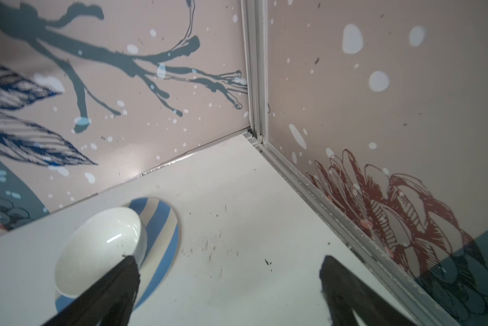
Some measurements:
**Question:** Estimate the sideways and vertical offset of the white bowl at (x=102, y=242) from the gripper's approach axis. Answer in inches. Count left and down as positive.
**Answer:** [8, 6]

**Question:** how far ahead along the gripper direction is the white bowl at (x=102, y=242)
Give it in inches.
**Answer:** 6

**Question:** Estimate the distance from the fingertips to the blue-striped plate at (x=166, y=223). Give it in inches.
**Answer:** 11

